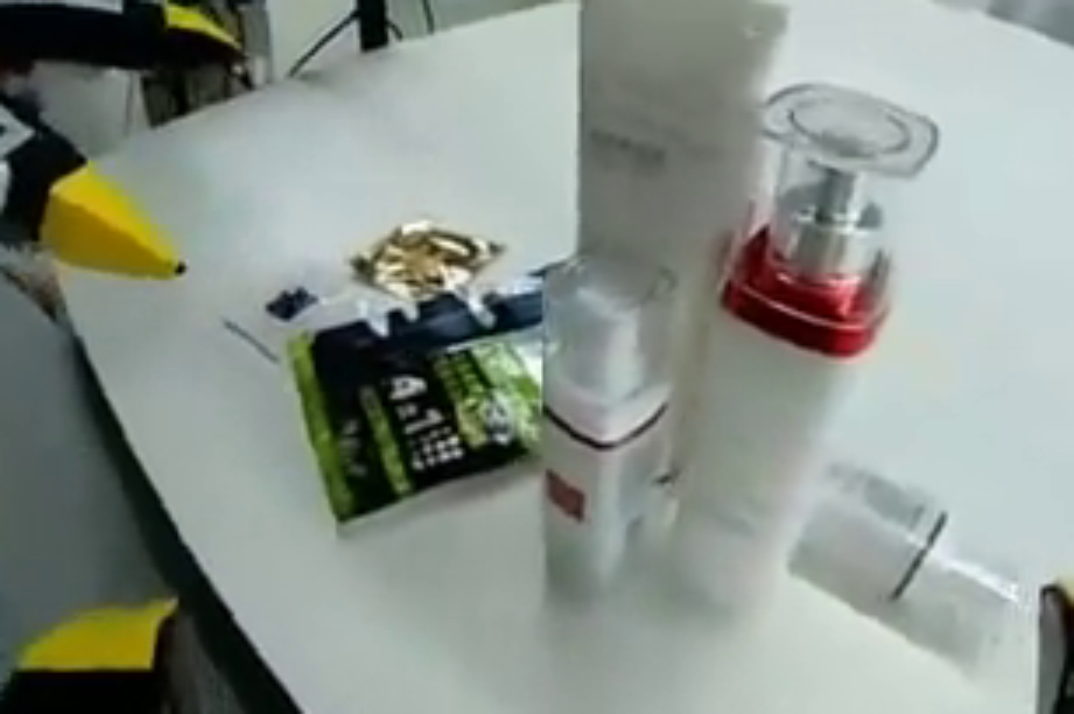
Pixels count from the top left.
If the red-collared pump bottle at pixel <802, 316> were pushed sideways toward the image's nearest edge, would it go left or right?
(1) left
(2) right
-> 2
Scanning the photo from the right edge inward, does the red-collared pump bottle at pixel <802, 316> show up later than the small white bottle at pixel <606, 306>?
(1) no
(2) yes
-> 1
